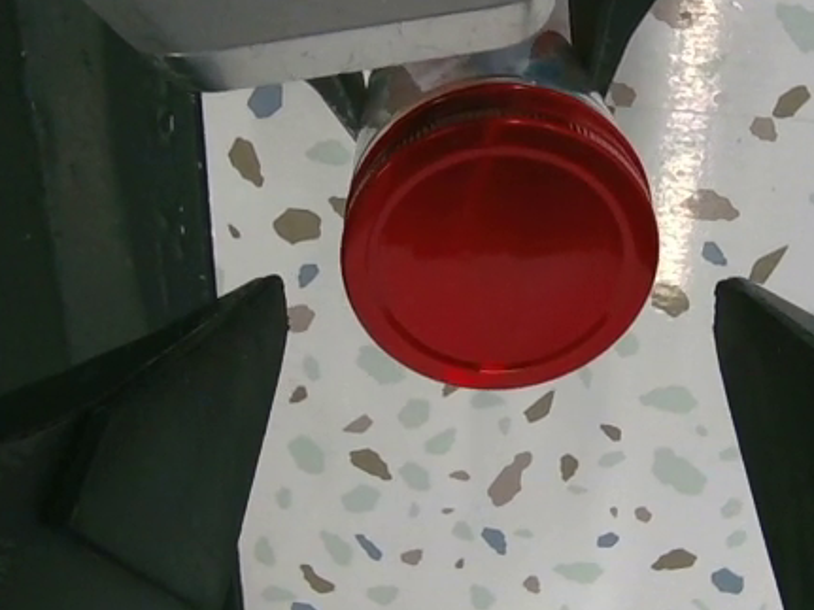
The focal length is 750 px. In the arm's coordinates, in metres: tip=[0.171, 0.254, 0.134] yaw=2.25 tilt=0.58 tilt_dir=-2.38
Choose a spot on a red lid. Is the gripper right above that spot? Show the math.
Red lid: at (499, 240)
Going straight down, the gripper lands at: (497, 295)
Gap right in the image: about 0.001 m
Gap up in the image: about 0.012 m
Image right, in the arm's axes = (cos(yaw), sin(yaw)) = (cos(2.25), sin(2.25)) = (-0.628, 0.778)
Image up, in the arm's axes = (-sin(yaw), cos(yaw)) = (-0.778, -0.628)
Move = gap right * image right + gap up * image up = 0.001 * (-0.628, 0.778) + 0.012 * (-0.778, -0.628) = (-0.010, -0.007) m
Goal = tip + move = (0.171, 0.254) + (-0.010, -0.007) = (0.161, 0.247) m
Length of the move = sqrt((-0.010)^2 + (-0.007)^2) = 0.012 m
Lined up (within 0.02 m)? 0.012 < 0.02, so yes
